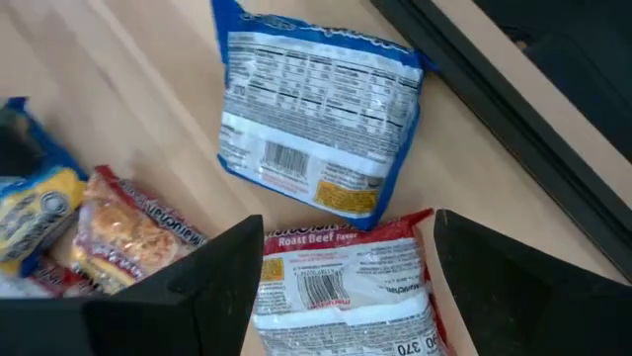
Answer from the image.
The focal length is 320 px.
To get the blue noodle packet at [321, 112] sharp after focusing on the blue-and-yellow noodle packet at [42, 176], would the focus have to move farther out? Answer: no
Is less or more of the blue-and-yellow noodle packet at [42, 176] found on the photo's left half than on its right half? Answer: more
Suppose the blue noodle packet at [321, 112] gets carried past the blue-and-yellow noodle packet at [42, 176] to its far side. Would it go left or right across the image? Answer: left
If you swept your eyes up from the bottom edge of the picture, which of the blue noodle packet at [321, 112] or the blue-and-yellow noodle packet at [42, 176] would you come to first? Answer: the blue-and-yellow noodle packet
